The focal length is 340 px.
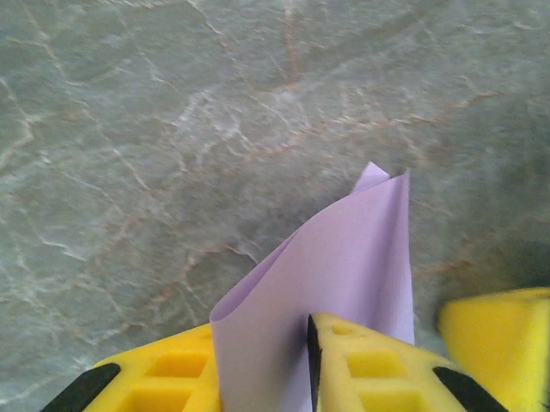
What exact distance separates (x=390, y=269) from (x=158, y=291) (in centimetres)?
7.8

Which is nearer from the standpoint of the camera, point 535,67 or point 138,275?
point 138,275

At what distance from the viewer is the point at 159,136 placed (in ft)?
0.330

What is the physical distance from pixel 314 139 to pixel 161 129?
0.158 ft

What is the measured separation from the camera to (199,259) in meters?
0.105

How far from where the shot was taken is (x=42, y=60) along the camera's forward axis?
0.093 m

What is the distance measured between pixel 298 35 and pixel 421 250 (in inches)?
3.34

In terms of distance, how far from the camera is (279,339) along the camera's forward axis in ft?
0.276

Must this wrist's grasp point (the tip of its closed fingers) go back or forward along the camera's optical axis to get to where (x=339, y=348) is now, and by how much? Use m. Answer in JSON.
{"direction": "back", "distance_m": 0.024}

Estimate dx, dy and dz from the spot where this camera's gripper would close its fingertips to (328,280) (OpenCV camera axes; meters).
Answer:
(0.017, -0.011, 0.015)

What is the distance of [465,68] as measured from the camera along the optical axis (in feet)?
0.399

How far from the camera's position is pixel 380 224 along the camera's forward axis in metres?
0.115

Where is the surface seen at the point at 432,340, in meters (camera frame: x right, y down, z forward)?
(0.060, 0.049, 0.124)

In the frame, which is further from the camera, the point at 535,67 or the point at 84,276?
the point at 535,67

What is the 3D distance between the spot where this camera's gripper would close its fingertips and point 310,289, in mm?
18

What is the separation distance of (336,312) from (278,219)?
36mm

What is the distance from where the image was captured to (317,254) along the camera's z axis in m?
0.109

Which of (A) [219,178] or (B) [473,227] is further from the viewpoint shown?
(B) [473,227]

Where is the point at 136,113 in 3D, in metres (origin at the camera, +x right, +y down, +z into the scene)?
(-0.040, -0.027, 0.099)

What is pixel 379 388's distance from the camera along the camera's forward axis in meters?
0.057

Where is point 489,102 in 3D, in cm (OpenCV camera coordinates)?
(8.1, -3.9, 12.4)

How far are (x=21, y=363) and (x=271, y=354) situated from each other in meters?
0.073

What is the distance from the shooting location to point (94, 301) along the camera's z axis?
0.324ft

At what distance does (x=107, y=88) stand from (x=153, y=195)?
0.033 meters

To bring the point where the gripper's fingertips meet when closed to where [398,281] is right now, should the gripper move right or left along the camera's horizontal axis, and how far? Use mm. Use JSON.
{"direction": "right", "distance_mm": 44}
